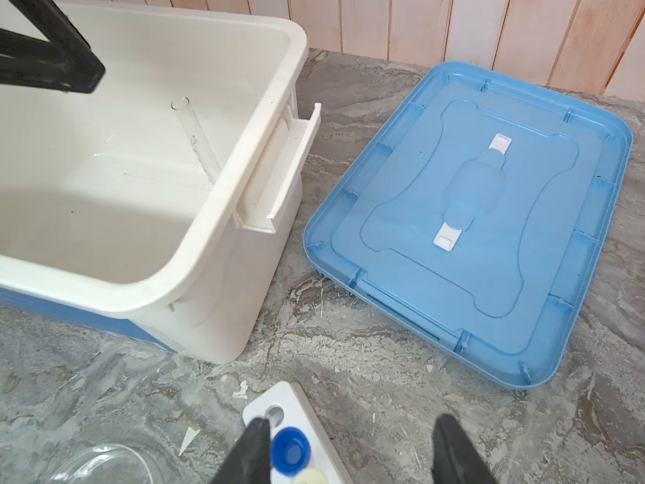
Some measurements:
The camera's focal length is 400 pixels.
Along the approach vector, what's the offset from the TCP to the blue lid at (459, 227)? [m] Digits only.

0.28

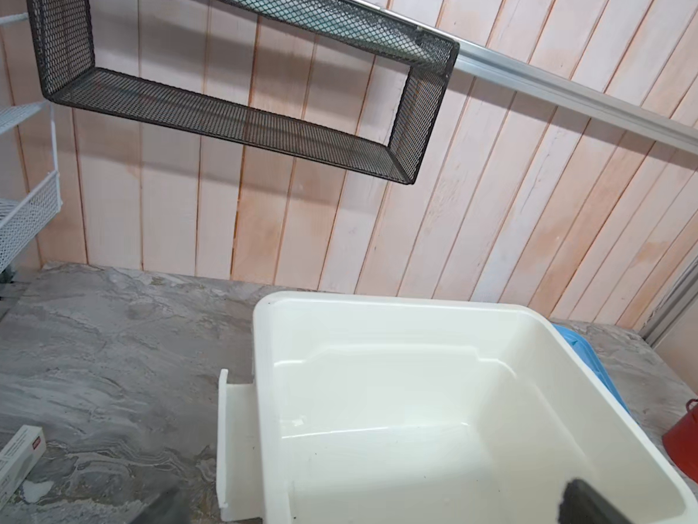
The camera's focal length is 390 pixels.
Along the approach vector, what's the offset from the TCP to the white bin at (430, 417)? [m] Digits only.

0.31

